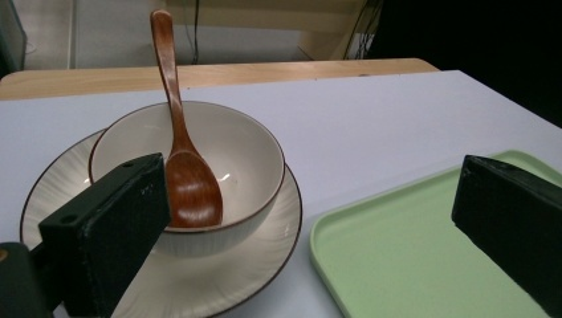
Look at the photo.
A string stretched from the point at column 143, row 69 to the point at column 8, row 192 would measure 0.25 metres.
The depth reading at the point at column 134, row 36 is 1.80 metres.
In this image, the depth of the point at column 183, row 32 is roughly 1.72 metres.
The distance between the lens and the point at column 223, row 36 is 2.16 metres.
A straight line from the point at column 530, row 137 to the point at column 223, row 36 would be 2.09 metres long.
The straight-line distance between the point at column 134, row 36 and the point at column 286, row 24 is 1.00 metres.
